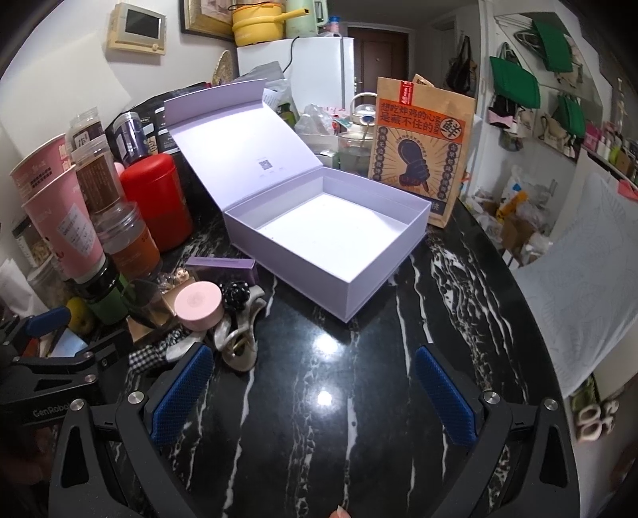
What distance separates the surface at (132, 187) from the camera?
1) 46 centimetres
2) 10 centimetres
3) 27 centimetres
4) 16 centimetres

3

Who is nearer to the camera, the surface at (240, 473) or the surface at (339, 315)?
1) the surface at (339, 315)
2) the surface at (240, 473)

2

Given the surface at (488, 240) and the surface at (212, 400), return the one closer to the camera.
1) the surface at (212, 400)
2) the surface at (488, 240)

1

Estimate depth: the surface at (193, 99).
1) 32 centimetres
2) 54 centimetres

1

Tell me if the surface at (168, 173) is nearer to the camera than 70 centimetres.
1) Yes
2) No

1

